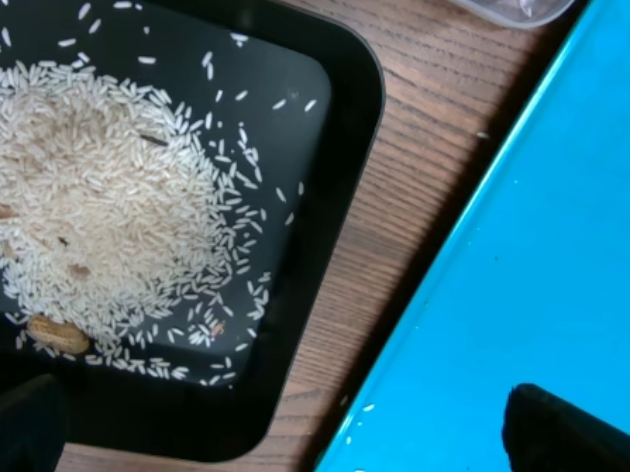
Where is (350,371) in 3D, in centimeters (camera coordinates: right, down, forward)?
(1.8, 7.2, 24.3)

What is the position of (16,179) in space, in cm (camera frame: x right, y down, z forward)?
(-12.1, -2.3, 17.7)

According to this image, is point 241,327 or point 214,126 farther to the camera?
point 241,327

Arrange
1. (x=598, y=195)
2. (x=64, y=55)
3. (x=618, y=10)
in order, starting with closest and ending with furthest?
(x=64, y=55)
(x=618, y=10)
(x=598, y=195)

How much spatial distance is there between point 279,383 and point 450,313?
0.320 feet

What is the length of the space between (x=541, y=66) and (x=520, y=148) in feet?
0.12

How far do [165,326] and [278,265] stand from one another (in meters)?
0.06

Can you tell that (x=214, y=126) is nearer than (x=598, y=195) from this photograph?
Yes

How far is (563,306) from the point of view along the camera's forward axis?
246 millimetres

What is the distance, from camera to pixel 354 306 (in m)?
0.23

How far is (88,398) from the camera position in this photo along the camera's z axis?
210mm

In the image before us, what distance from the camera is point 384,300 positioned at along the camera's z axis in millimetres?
231

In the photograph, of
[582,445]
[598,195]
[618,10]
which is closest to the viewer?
[582,445]

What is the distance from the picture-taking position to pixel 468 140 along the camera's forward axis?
0.21 m

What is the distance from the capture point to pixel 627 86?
0.682ft

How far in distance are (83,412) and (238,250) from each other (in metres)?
0.10

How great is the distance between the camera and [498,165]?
0.677 ft

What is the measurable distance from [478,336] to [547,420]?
0.17m

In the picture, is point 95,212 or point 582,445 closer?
point 582,445

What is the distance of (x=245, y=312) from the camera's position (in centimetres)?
21.8

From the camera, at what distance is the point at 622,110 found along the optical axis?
21.1 centimetres

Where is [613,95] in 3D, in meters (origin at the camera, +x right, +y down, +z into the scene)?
(0.131, -0.062, 0.208)

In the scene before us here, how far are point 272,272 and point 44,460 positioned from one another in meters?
0.14
